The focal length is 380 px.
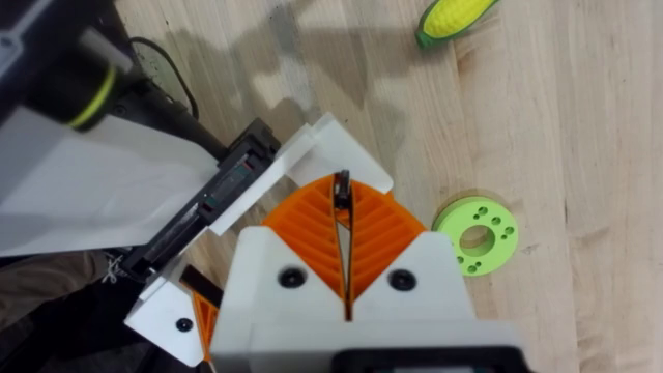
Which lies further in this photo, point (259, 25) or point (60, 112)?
point (259, 25)

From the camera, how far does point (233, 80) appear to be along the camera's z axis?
0.363 meters

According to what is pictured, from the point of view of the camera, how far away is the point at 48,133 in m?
0.104

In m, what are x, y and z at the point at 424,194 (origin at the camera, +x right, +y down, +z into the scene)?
(0.095, 0.014, 0.406)

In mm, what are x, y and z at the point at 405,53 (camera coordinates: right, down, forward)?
(66, -122, 360)

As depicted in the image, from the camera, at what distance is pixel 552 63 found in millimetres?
368

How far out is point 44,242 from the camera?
13.5 centimetres

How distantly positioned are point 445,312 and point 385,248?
3.4 cm

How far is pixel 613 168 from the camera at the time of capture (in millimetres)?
404

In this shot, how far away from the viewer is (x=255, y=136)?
0.193 m

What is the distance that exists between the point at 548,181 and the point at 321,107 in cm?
25.5

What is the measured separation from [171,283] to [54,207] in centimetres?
11.1

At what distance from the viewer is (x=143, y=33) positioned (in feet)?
1.138

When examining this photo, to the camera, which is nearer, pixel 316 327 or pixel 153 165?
pixel 316 327

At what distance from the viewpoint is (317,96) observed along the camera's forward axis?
370 millimetres

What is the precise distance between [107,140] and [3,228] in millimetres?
39

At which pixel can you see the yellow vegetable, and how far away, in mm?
(455, 16), 324 mm

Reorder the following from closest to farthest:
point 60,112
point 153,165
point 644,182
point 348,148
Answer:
point 60,112 → point 153,165 → point 348,148 → point 644,182
